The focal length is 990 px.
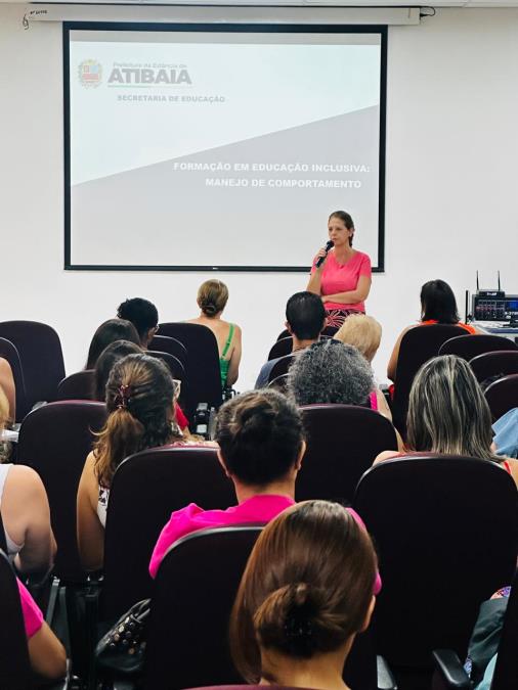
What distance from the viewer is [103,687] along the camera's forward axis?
2385 mm

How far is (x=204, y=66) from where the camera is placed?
25.6 ft

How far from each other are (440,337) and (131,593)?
3166 millimetres

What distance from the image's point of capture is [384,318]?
8109mm

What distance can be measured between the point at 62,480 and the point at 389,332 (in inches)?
210

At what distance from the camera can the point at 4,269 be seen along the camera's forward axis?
8.02m

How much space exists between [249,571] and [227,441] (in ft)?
2.36

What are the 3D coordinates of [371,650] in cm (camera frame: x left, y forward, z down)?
(-21, 182, 56)

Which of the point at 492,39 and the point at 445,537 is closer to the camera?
the point at 445,537

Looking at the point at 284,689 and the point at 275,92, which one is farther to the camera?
the point at 275,92

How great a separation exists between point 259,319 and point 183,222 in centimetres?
100

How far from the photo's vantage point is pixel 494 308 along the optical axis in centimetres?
728

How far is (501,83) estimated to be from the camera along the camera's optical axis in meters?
7.87

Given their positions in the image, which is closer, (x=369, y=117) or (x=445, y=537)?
(x=445, y=537)

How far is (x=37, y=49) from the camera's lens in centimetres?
778

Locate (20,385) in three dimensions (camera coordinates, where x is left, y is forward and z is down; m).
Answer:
(1.15, 4.79, 0.20)

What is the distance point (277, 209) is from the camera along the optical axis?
314 inches

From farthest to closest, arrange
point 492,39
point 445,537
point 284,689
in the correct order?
1. point 492,39
2. point 445,537
3. point 284,689

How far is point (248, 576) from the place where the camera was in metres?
1.29

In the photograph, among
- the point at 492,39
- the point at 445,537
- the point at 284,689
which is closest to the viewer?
the point at 284,689

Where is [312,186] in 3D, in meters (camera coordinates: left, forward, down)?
(-0.43, 7.95, -1.28)

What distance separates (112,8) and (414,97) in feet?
8.09

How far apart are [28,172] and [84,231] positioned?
65 centimetres
